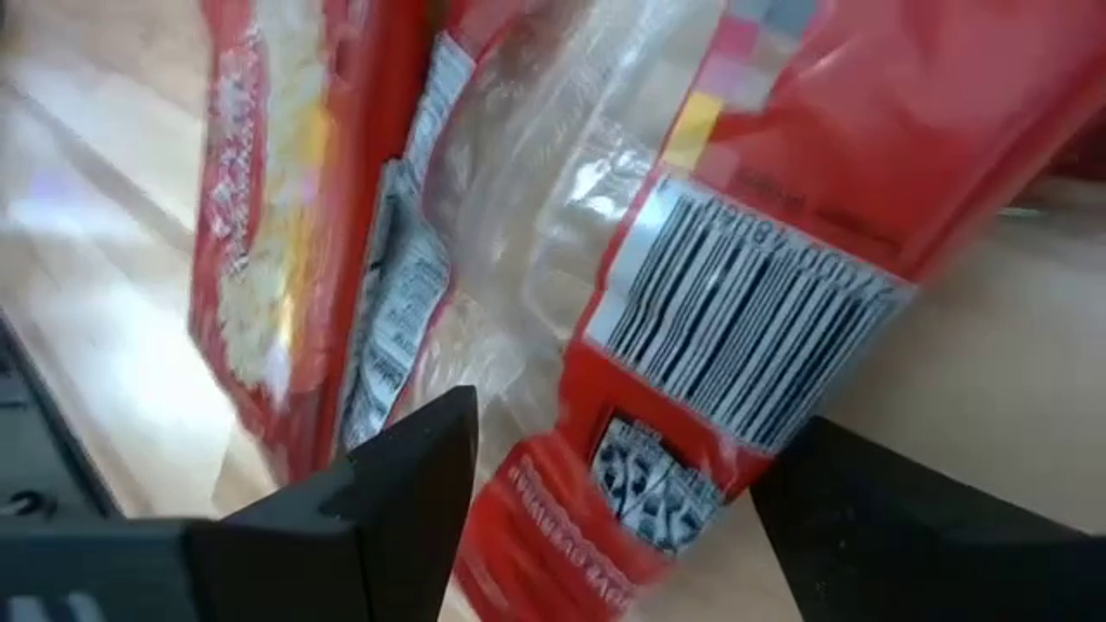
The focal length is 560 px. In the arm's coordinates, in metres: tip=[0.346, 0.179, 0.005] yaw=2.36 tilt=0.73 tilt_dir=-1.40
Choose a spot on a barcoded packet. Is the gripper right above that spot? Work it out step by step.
Barcoded packet: at (743, 329)
Where the gripper would land: (613, 409)
Gap right in the picture ≈ 0.033 m
Gap up in the picture ≈ 0.015 m
Picture right, in the arm's axes = (cos(yaw), sin(yaw)) = (cos(2.36), sin(2.36)) = (-0.710, 0.704)
Picture up, in the arm's axes = (-sin(yaw), cos(yaw)) = (-0.704, -0.710)
Move = gap right × picture right + gap up × picture up = 0.033 × (-0.710, 0.704) + 0.015 × (-0.704, -0.710) = (-0.034, 0.013) m
Target = tip + move = (0.346, 0.179) + (-0.034, 0.013) = (0.312, 0.192) m
Length of the move = √((-0.034)² + 0.013²) = 0.036 m
Lined up (within 0.02 m)? 0.036 ≥ 0.02, so no
